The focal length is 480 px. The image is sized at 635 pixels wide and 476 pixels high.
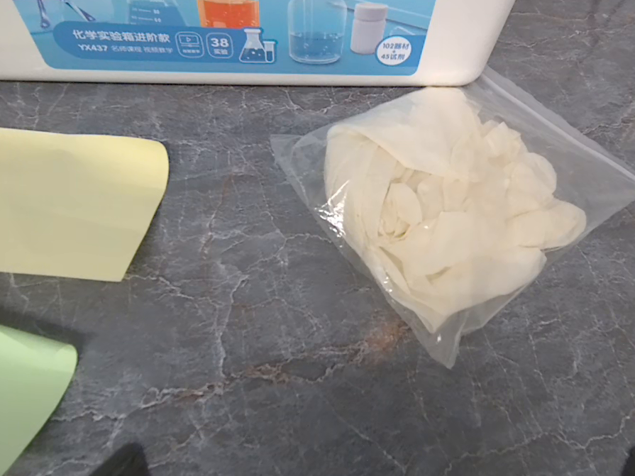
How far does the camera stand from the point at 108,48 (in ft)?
0.777

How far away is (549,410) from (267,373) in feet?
0.366

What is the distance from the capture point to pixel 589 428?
0.595 ft

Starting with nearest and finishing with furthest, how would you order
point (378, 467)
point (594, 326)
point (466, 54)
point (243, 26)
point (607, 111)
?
point (378, 467)
point (594, 326)
point (243, 26)
point (466, 54)
point (607, 111)

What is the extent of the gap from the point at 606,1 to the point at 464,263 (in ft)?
0.964

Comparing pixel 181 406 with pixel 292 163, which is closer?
pixel 181 406

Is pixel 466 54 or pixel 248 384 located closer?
pixel 248 384

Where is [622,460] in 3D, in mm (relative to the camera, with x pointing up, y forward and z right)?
(-79, 175, 117)

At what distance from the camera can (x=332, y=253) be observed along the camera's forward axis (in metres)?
0.220

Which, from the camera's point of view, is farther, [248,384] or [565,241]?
[565,241]

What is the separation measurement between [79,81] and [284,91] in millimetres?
104

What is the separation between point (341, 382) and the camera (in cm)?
19.0

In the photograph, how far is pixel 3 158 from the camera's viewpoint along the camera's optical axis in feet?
0.781

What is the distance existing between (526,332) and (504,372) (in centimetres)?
2.1

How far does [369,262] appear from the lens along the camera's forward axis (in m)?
0.199

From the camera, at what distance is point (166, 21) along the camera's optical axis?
8.85 inches

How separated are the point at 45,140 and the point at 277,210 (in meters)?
0.115

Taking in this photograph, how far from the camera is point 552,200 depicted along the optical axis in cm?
22.6

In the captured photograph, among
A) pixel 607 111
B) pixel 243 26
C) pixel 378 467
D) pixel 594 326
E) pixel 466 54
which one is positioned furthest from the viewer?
pixel 607 111

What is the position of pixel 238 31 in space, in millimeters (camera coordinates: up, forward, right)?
(93, 230, -36)

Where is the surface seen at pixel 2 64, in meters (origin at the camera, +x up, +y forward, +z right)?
(0.078, 0.246, -0.147)

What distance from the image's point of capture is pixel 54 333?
0.198 metres

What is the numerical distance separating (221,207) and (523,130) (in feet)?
0.545
